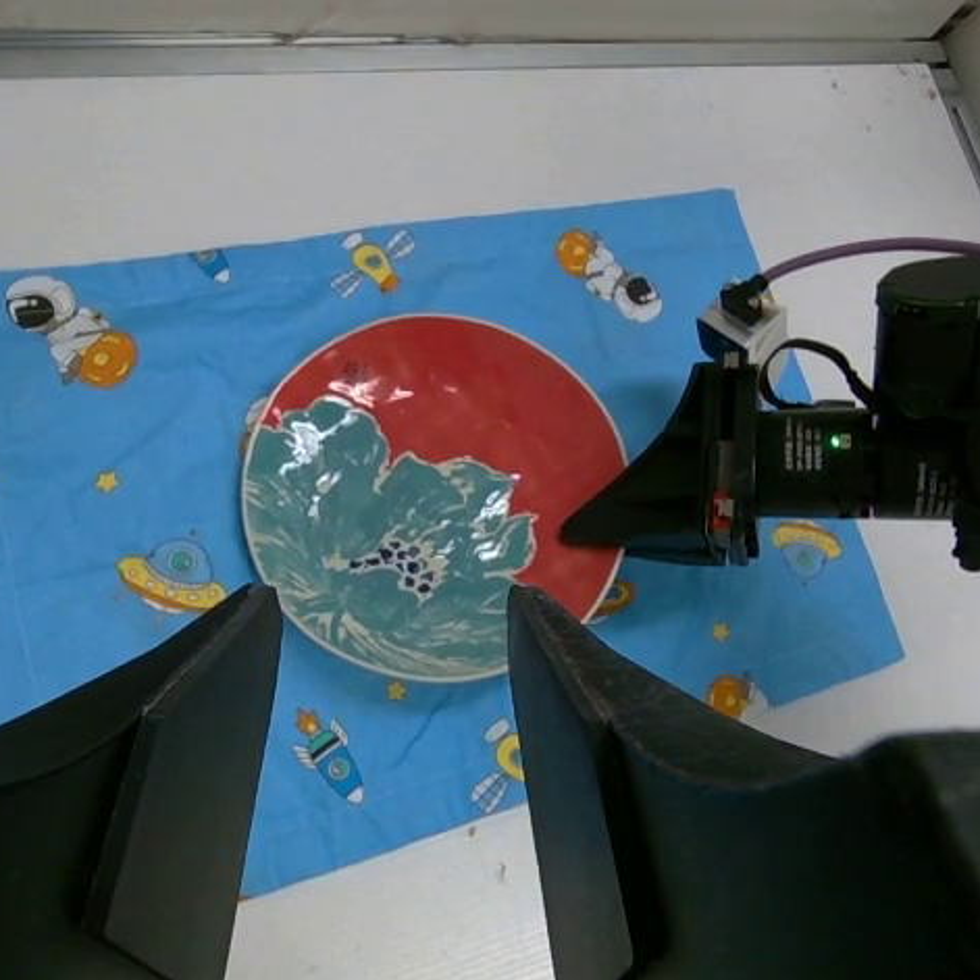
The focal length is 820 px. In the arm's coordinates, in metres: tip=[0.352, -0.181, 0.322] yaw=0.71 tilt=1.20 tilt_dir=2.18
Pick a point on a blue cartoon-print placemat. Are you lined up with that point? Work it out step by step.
Blue cartoon-print placemat: at (92, 394)
Going straight down, the gripper lands at: (266, 708)
Offset right in the image ≈ -0.103 m
Offset up in the image ≈ 0.168 m
Image right, in the arm's axes = (cos(yaw), sin(yaw)) = (cos(0.71), sin(0.71)) = (0.758, 0.652)
Image up, in the arm's axes = (-sin(yaw), cos(yaw)) = (-0.652, 0.758)
Move = offset right × image right + offset up × image up = -0.103 × (0.758, 0.652) + 0.168 × (-0.652, 0.758) = (-0.188, 0.060) m
New position = tip + move = (0.352, -0.181) + (-0.188, 0.060) = (0.164, -0.121) m
Distance to move = √((-0.188)² + 0.060²) = 0.197 m
Lined up (within 0.02 m)? 0.197 ≥ 0.02, so no
